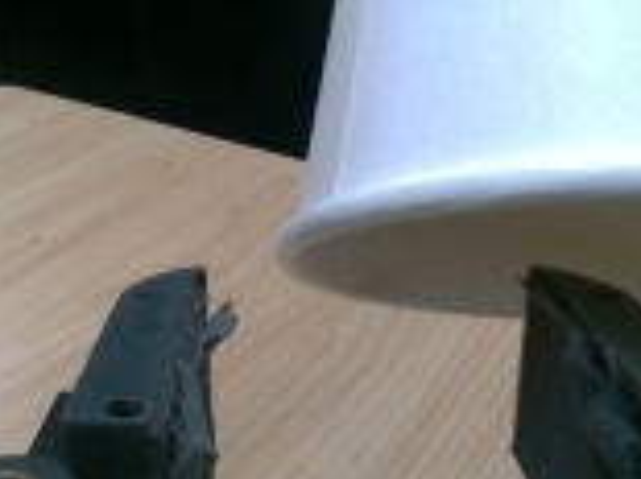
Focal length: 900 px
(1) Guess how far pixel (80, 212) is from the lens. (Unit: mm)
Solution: 429 mm
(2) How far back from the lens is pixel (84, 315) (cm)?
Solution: 35.4 cm
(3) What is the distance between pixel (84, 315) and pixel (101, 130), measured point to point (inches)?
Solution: 7.6 in
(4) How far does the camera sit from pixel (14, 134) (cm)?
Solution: 51.0 cm
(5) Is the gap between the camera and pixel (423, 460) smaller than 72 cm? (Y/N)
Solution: Y
